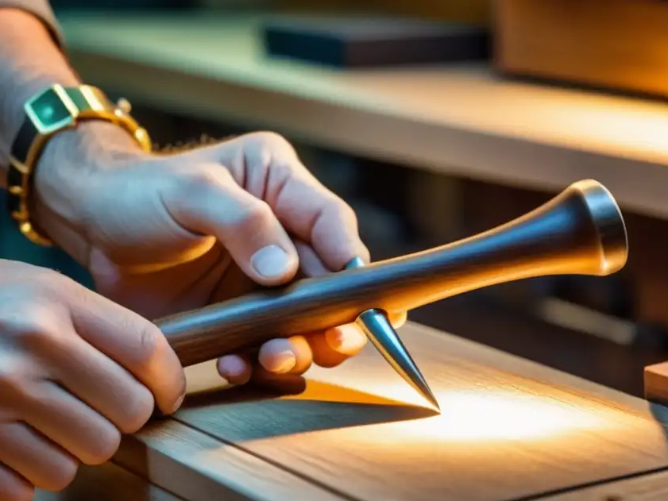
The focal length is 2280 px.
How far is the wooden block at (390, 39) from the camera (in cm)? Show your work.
Edges: (263, 41), (490, 41)
Physical size ≈ 12.6 cm
Size in pixels = 490 - 263 = 227 px
Depth = focal length × physical size / size in pixels = 2280 × 12.6 / 227 = 126.6 cm
